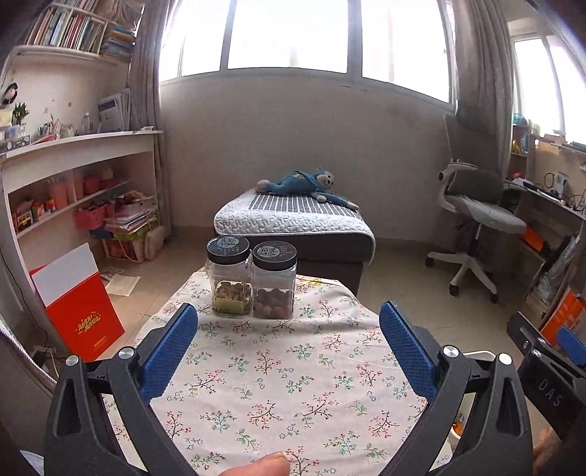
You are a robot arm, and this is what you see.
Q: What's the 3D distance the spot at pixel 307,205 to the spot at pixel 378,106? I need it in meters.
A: I'd say 0.8m.
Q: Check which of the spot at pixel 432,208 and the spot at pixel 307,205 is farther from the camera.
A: Farther: the spot at pixel 432,208
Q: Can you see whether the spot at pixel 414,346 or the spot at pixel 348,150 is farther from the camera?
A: the spot at pixel 348,150
